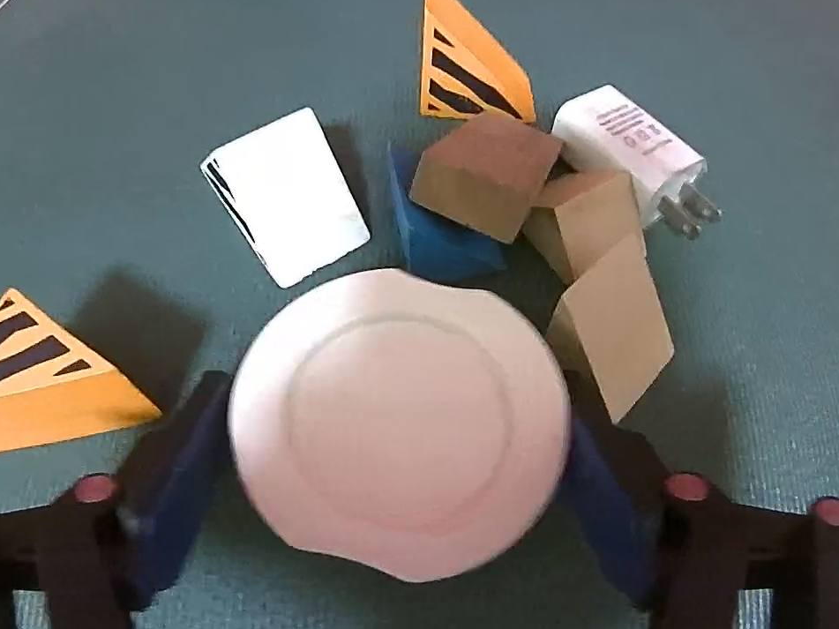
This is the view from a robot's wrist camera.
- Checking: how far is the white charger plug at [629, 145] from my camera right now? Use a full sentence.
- The range from the camera to the white charger plug at [629, 145] is 5.9 inches.
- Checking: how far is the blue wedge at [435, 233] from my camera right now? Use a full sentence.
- The range from the camera to the blue wedge at [435, 233] is 5.0 inches.
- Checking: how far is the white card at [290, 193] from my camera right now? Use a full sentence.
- The range from the camera to the white card at [290, 193] is 5.5 inches.
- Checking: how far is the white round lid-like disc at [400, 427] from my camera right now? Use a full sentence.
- The range from the camera to the white round lid-like disc at [400, 427] is 3.9 inches.
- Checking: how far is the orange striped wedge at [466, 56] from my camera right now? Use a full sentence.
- The range from the camera to the orange striped wedge at [466, 56] is 6.5 inches.
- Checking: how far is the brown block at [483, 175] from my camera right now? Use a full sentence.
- The range from the camera to the brown block at [483, 175] is 4.7 inches.
